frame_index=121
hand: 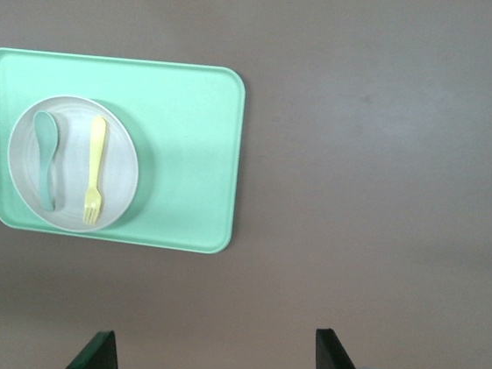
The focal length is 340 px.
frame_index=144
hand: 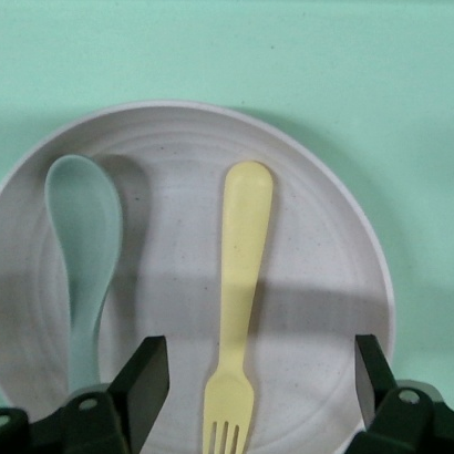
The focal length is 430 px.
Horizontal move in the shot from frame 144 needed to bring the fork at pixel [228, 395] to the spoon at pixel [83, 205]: left.
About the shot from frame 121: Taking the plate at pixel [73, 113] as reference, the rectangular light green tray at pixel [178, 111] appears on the right side in the photo.
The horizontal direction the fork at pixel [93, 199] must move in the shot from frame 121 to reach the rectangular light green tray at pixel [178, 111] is right.
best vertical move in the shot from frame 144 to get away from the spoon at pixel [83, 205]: down
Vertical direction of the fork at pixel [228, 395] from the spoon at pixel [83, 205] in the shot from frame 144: down
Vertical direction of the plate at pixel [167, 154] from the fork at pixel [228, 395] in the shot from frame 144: up
